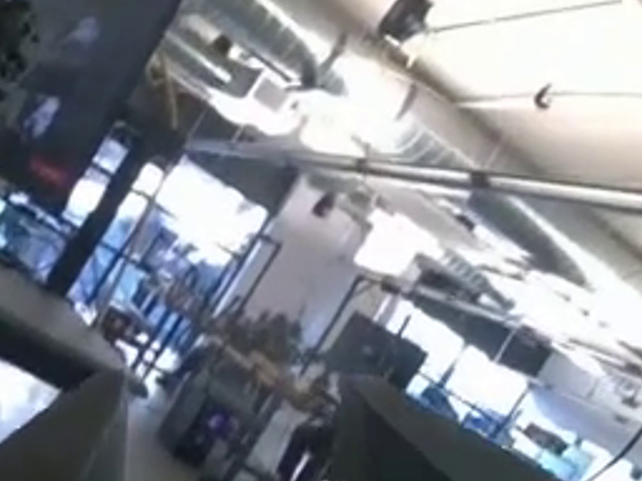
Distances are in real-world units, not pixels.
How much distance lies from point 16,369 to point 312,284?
13.474ft

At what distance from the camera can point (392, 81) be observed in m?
4.79

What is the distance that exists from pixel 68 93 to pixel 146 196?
3.98m

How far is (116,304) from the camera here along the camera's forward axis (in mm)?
4918

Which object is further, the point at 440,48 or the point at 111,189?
the point at 440,48

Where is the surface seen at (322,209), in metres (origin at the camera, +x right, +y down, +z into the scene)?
(-0.014, -0.196, 5.252)

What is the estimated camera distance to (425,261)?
17.361 feet

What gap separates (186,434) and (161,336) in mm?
614

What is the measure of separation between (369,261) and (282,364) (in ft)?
2.81

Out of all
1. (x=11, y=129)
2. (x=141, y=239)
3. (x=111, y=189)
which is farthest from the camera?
(x=141, y=239)

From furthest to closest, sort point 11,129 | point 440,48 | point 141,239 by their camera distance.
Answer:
point 141,239 > point 440,48 > point 11,129

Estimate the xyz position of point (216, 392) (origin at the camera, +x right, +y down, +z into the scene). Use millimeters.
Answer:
(-644, 928, 4933)

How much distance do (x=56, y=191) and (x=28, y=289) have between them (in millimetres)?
306

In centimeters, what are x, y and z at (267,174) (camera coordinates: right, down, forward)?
(-36.1, -42.1, 523.8)

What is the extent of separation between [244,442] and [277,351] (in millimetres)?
582

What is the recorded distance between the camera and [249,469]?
4819 millimetres

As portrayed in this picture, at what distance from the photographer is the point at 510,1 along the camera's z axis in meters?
3.90

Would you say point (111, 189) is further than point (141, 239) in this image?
No

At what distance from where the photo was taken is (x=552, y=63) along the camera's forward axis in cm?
415.3

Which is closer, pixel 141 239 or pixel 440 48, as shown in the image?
pixel 440 48

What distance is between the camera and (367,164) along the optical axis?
526.7cm

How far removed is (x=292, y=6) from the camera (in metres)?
4.50

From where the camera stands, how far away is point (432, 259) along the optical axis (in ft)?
17.40
